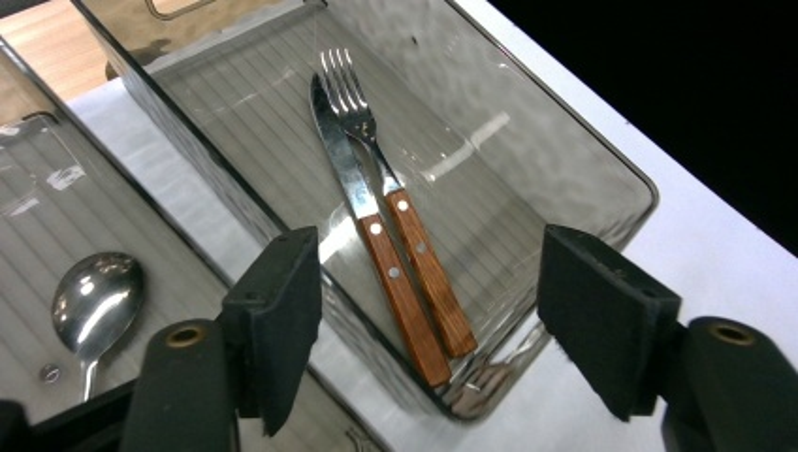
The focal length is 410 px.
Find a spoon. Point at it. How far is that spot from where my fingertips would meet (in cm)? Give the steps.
Where the fingertips would meet: at (433, 253), depth ≈ 11.4 cm
Spoon: at (96, 304), depth ≈ 19.2 cm
Forward = object depth − fingertip depth = 19.2 − 11.4 = 7.8 cm
Right of the fingertips ≈ -15.3 cm
Down from the fingertips ≈ 3.0 cm
Total distance = √(forward² + right² + down²) = √(7.8² + (-15.3)² + 3.0²) = 17.4 cm
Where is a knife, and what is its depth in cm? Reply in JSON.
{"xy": [343, 170], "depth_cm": 25.1}
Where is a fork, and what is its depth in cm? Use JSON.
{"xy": [364, 123], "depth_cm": 26.7}
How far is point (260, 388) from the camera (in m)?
0.069
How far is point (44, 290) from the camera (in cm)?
19.5
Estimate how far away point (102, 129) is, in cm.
23.2
